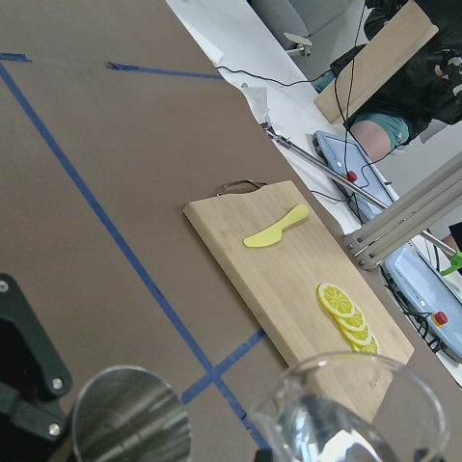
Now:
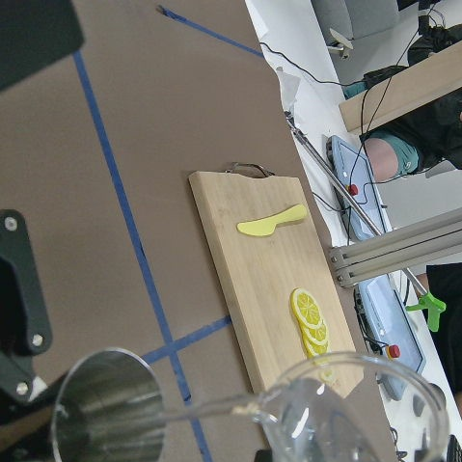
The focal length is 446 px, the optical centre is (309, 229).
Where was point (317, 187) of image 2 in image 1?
[316, 184]
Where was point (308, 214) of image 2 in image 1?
[310, 211]
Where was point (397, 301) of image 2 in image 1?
[430, 269]
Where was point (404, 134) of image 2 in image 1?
[386, 108]
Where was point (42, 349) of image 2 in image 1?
[64, 391]
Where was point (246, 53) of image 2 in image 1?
[206, 80]
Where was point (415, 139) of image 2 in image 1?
[398, 109]
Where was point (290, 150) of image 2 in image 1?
[277, 158]
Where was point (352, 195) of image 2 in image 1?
[352, 181]
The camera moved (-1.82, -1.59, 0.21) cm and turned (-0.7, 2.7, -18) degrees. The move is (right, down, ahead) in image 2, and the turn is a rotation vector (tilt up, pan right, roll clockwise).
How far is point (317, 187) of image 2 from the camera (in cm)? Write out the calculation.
Match in image 1: (316, 184)
Lens distortion: small
With the camera's turn undone = (316, 184) rotated by (0.7, -2.7, 18) degrees = (310, 180)
Disparity in x = 310 - 317 = -7 px, too small to triangulate
Depth ~ 104.4 cm
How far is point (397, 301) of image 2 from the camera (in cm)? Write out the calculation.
Match in image 1: (430, 269)
Lens distortion: small
With the camera's turn undone = (430, 269) rotated by (0.7, -2.7, 18) degrees = (391, 295)
Disparity in x = 391 - 397 = -6 px, too small to triangulate
Depth ~ 118.0 cm
